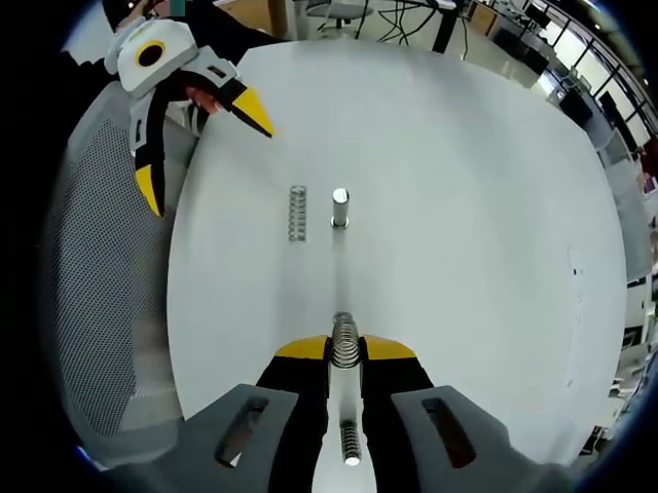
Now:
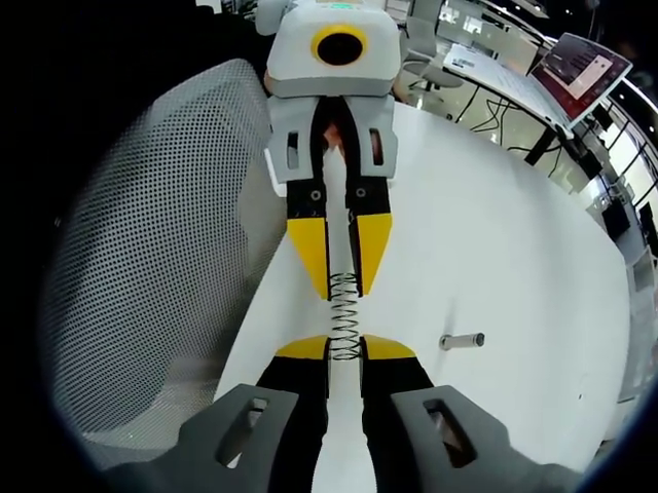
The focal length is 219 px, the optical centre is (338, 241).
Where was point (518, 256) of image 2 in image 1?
[419, 124]
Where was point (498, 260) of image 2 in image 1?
[390, 131]
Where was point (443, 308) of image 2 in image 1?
[328, 188]
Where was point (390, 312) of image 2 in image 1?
[272, 207]
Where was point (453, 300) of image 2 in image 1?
[339, 178]
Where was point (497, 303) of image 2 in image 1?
[398, 170]
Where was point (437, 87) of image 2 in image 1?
[347, 22]
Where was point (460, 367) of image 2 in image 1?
[369, 242]
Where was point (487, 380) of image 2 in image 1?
[416, 253]
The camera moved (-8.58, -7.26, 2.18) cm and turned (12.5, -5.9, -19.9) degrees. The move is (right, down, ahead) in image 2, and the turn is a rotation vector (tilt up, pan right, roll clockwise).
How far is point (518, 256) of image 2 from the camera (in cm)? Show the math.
In image 1: (419, 124)
Lens distortion: too large to triangulate
Depth ≈ 23.3 cm
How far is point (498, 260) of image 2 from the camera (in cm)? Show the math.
In image 1: (390, 131)
Lens distortion: too large to triangulate
Depth ≈ 22.8 cm
